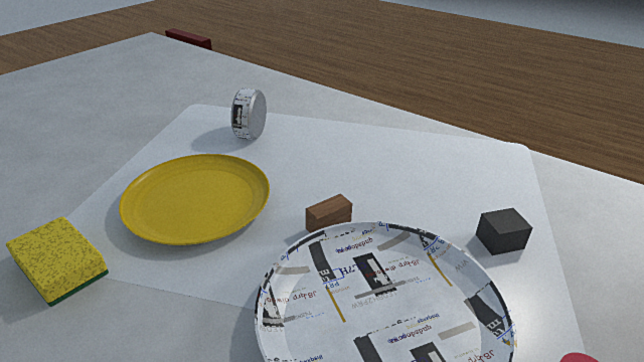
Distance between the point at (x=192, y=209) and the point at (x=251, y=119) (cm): 18.7 cm
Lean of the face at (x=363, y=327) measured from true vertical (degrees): 90°
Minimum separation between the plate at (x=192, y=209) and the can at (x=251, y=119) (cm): 5.5 cm
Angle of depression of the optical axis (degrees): 36°
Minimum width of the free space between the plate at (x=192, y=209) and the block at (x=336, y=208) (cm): 6.1 cm
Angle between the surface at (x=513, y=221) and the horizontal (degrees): 0°
